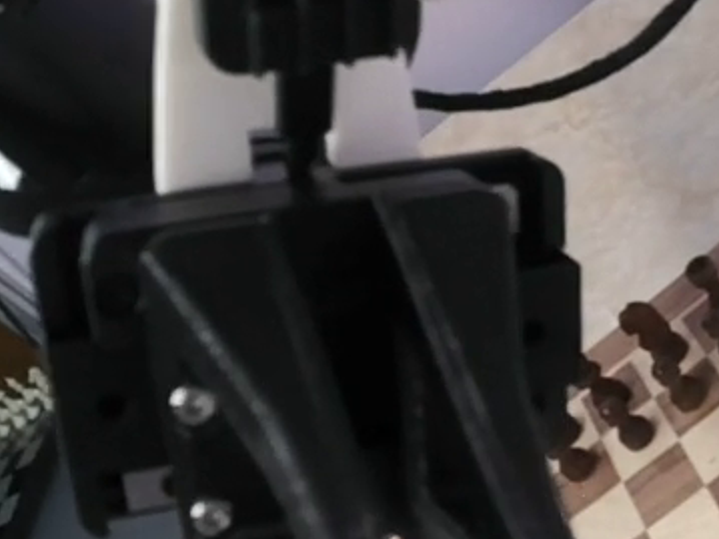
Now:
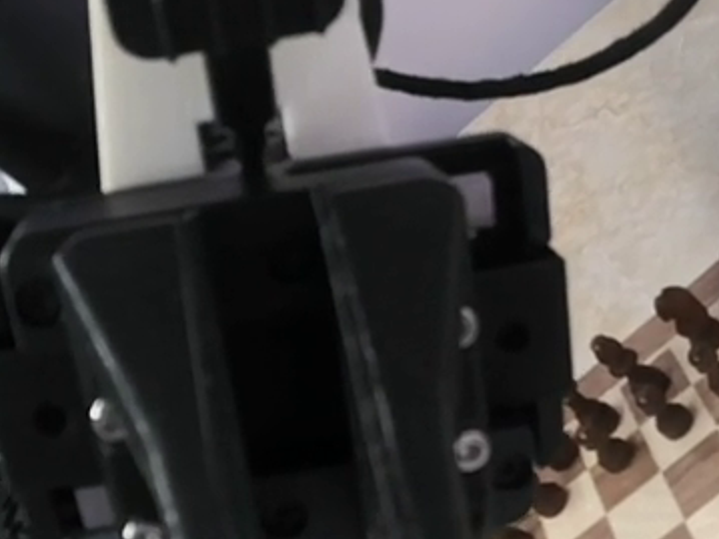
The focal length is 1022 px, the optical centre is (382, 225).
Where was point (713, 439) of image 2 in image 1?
[675, 451]
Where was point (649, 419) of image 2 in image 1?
[612, 430]
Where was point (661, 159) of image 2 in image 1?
[622, 175]
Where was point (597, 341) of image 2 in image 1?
hidden
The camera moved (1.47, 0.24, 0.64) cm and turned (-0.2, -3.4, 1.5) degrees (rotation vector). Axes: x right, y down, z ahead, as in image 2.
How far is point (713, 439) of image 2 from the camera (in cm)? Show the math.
Same point in image 1: (675, 451)
Lens distortion: too large to triangulate
Estimated depth ≈ 40.6 cm
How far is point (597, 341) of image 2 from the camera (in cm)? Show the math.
Same point in image 1: hidden, so can't triangulate
Estimated depth ≈ 43.8 cm
